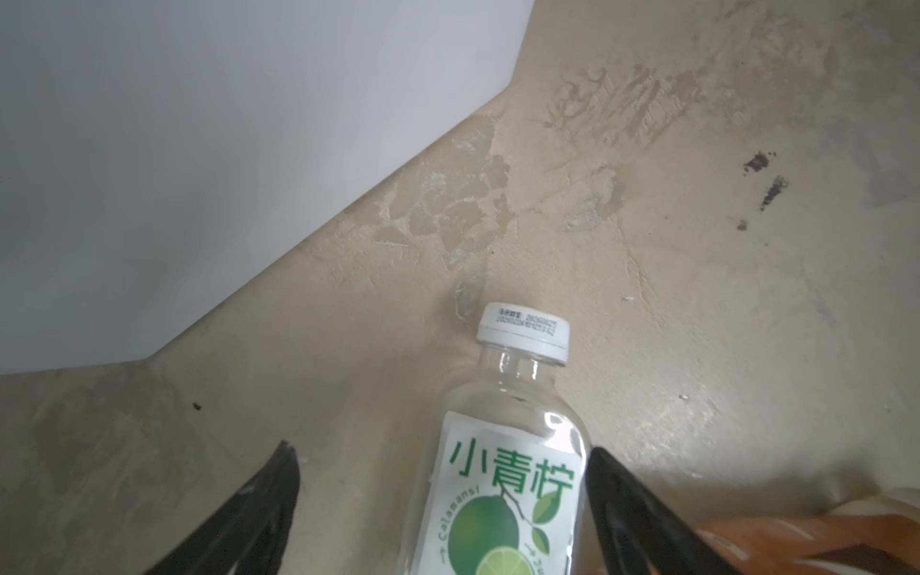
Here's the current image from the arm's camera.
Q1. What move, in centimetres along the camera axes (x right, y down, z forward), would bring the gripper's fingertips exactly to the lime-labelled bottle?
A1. (2.1, 2.8, 2.7)

